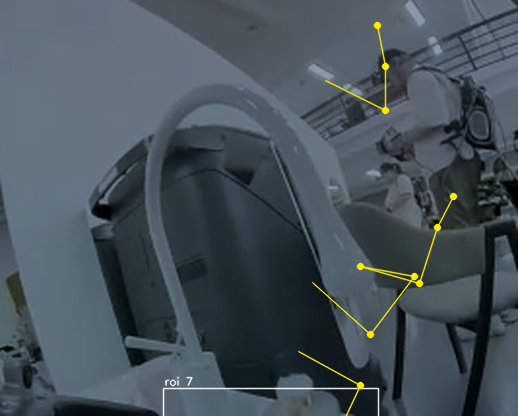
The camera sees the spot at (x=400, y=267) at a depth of 75.3 cm.
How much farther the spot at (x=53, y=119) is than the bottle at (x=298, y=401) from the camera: 73.1 cm.
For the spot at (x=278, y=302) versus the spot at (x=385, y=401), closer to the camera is the spot at (x=278, y=302).
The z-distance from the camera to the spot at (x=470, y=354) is 116.8 cm.
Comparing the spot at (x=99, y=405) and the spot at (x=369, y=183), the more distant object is the spot at (x=369, y=183).
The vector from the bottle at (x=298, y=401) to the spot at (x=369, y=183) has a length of 565.1 cm.
